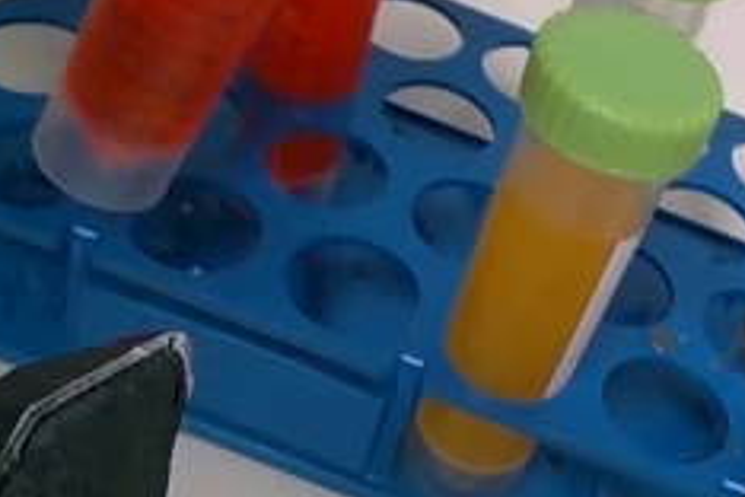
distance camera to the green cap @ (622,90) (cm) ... 20.9
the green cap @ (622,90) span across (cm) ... 3.3
